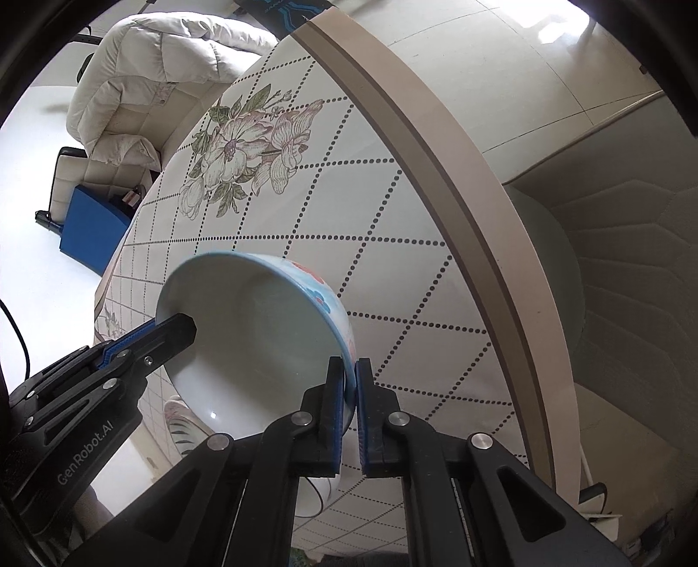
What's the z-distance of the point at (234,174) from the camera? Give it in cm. about 22.1 cm
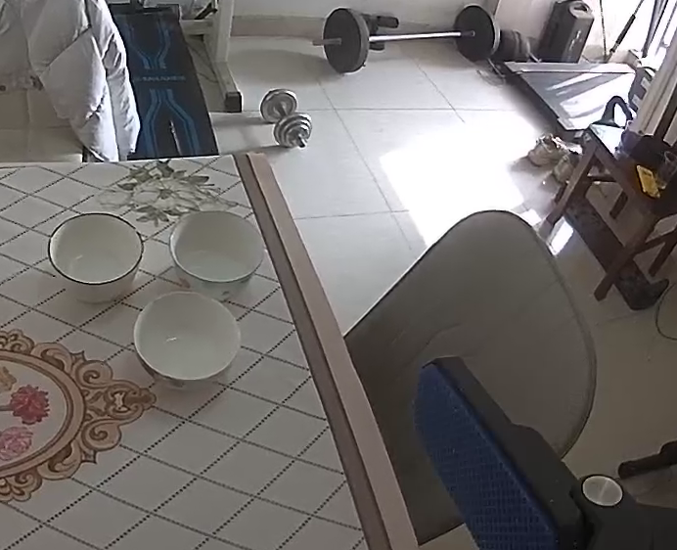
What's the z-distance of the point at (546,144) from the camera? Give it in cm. about 248.8 cm
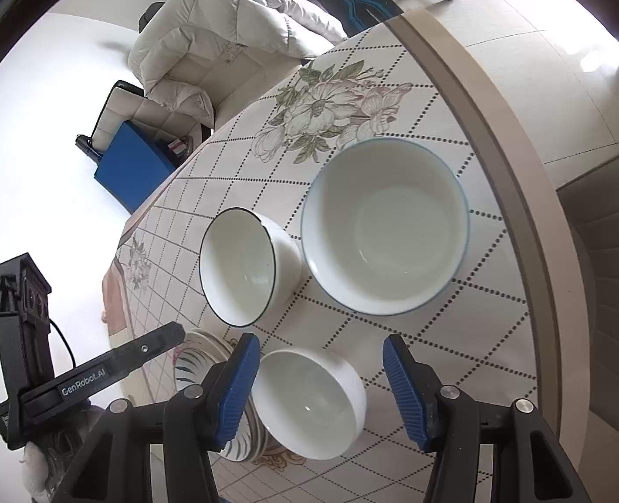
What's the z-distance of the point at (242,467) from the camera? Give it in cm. about 34.3 cm
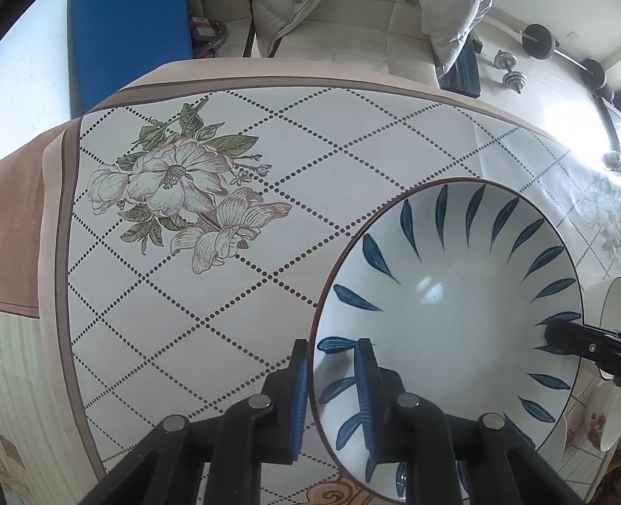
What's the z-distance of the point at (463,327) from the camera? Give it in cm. about 14.0 cm
